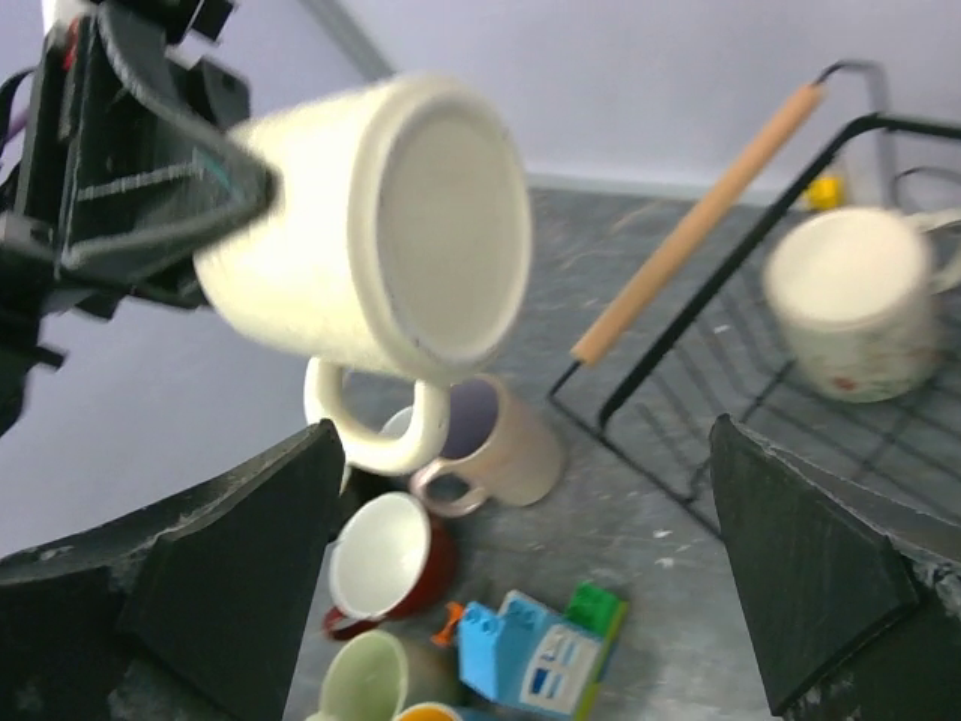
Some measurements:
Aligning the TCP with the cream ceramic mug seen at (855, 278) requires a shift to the right.
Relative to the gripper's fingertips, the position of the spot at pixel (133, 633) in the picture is lower.
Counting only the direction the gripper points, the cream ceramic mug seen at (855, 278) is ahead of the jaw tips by 22.7 cm.
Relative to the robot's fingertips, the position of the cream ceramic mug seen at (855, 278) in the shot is higher.
